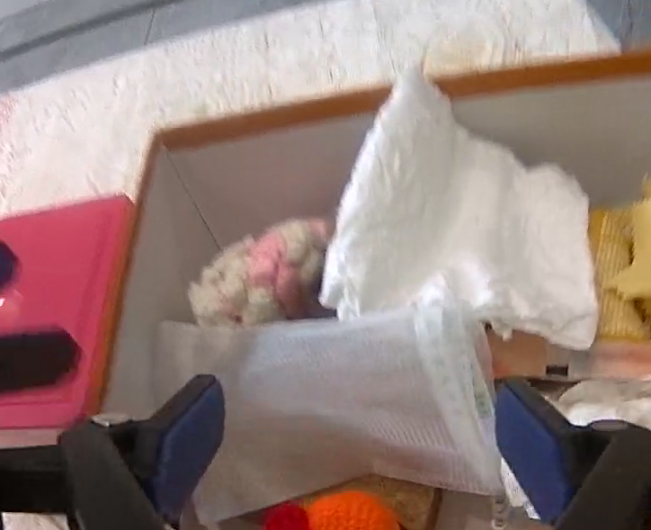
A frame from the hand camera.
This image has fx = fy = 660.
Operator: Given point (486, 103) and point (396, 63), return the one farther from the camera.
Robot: point (396, 63)
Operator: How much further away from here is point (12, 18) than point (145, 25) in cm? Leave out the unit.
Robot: 23.8
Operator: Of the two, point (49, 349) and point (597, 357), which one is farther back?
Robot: point (597, 357)
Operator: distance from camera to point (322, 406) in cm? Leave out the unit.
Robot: 25.9
